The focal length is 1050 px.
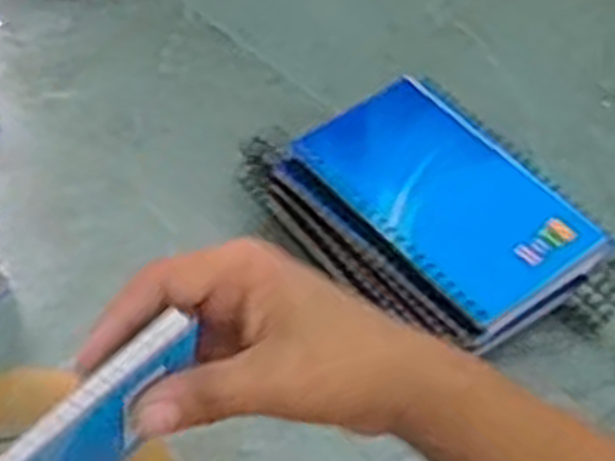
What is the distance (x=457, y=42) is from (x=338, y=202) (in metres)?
0.200

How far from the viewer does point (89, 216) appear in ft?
1.849

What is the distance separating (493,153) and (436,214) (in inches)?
1.89

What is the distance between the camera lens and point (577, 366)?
551 mm

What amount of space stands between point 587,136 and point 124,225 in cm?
27.8

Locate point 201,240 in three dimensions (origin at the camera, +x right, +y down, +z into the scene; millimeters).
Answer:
(-58, 6, 568)

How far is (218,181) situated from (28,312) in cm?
13.4

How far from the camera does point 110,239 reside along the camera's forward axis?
0.557 m

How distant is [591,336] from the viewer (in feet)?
1.842

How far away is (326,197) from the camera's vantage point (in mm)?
524

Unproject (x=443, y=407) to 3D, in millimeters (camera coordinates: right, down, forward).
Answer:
(47, 63, 388)

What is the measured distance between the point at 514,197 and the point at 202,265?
0.204 metres

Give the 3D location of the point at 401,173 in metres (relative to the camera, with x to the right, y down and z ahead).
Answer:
(0.045, -0.028, 0.526)

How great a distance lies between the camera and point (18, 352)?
524 millimetres

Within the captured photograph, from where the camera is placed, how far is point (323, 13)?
676 mm

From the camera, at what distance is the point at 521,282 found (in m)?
0.499

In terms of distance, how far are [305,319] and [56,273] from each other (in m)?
0.207

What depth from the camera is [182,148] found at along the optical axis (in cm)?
61.1
